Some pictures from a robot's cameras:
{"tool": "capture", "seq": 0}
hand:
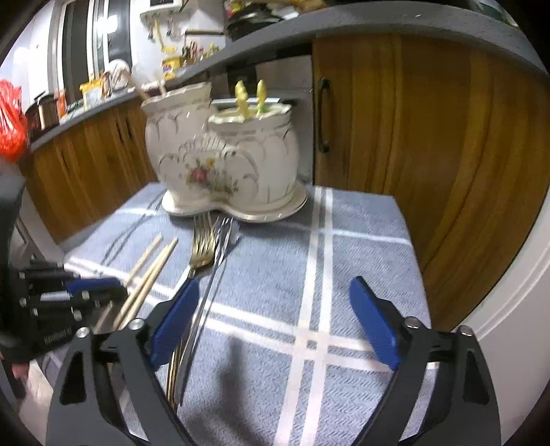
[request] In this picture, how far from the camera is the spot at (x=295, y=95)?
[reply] 0.391 m
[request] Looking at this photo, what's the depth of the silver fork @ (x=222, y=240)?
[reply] 0.208 m
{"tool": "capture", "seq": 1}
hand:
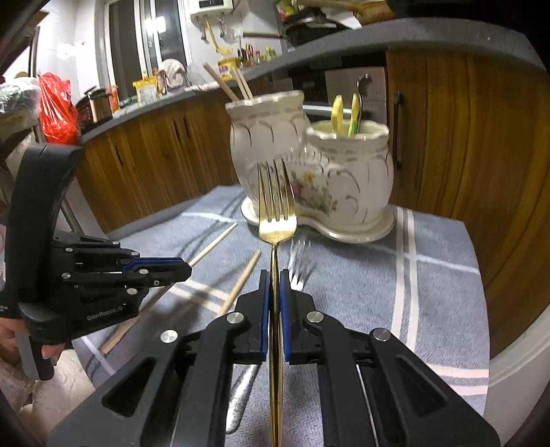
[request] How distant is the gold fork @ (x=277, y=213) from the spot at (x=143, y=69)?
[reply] 2.032 m
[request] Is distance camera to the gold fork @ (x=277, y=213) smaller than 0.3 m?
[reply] yes
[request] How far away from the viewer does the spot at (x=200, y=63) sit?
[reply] 1.260 m
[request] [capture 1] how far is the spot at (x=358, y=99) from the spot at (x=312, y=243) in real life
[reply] 0.169 m
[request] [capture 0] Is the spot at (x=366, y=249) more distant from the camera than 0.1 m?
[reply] yes
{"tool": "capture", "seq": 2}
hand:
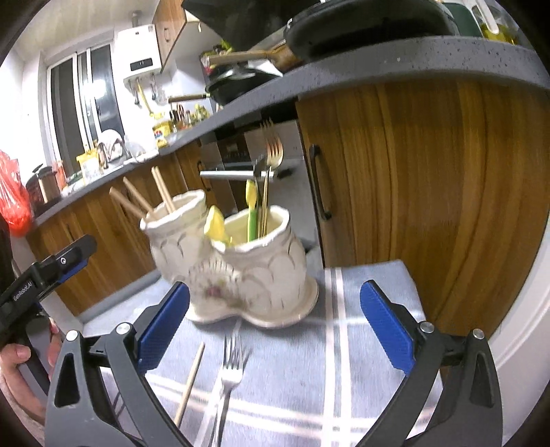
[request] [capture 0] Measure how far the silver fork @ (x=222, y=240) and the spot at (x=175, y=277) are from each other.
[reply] 0.060 m
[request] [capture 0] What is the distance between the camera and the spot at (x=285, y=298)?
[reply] 0.158 m
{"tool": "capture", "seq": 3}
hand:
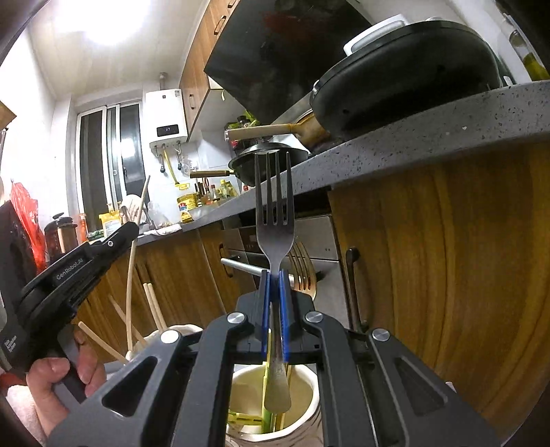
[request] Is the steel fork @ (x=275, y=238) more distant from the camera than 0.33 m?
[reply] no
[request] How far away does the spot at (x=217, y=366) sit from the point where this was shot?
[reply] 0.054 m
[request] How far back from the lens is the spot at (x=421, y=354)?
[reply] 0.209 m
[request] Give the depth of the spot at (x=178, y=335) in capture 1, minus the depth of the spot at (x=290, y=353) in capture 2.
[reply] -0.126 m
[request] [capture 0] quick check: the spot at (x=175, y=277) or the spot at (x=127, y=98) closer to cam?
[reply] the spot at (x=175, y=277)
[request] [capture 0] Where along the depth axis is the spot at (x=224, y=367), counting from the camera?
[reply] 0.115 m
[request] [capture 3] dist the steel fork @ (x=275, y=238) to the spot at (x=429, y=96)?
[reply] 0.191 m
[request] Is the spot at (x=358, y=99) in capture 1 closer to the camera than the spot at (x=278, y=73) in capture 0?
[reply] yes
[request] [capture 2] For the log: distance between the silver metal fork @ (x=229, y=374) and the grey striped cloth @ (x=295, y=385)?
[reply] 0.072 m
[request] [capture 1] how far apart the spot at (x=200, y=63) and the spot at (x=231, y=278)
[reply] 1.814 m
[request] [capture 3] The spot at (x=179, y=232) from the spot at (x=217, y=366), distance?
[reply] 1.215 m
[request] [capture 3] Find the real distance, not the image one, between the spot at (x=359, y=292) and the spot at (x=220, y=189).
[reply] 1.398 m
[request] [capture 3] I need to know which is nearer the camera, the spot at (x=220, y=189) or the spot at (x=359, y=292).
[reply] the spot at (x=359, y=292)
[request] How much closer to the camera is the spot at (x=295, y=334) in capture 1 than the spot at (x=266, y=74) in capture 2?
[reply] 0.696 m
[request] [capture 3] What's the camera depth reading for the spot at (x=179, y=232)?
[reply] 1.149 m
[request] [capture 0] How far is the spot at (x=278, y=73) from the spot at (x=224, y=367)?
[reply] 0.528 m
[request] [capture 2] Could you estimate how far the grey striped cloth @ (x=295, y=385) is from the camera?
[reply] 0.156 m
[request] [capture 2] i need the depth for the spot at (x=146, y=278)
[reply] 1.211 m
